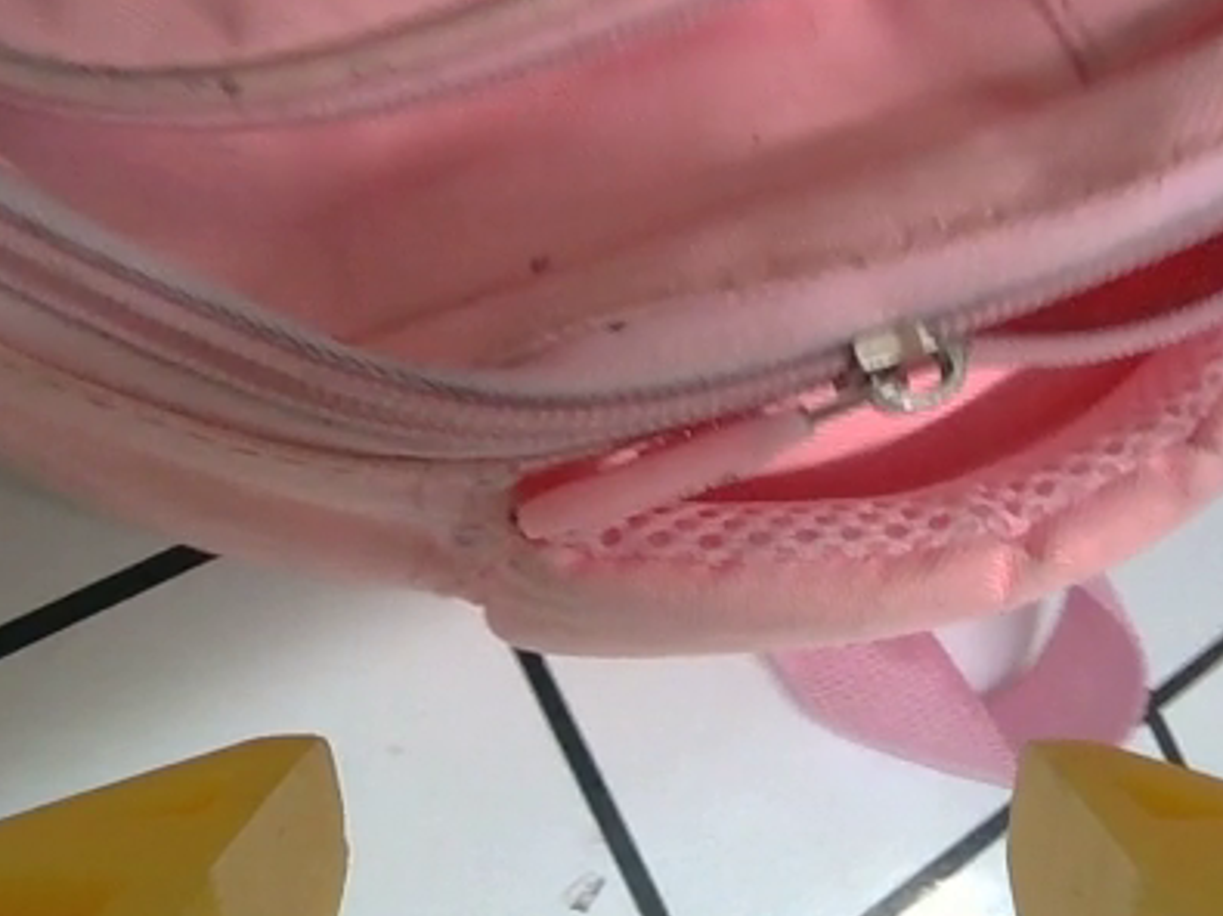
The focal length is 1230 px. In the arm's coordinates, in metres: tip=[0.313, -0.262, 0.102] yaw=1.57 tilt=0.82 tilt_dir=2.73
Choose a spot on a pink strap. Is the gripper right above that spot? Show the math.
Pink strap: at (896, 697)
Going straight down, the gripper lands at: (424, 746)
Gap right in the image ≈ 0.078 m
Gap up in the image ≈ 0.007 m
Image right, in the arm's axes = (cos(yaw), sin(yaw)) = (cos(1.57), sin(1.57)) = (0.001, 1.000)
Image up, in the arm's axes = (-sin(yaw), cos(yaw)) = (-1.000, 0.001)
Move = gap right × image right + gap up × image up = 0.078 × (0.001, 1.000) + 0.007 × (-1.000, 0.001) = (-0.007, 0.078) m
Target = tip + move = (0.313, -0.262) + (-0.007, 0.078) = (0.306, -0.184) m
Distance to move = √((-0.007)² + 0.078²) = 0.078 m
Lined up (within 0.02 m)? 0.078 ≥ 0.02, so no
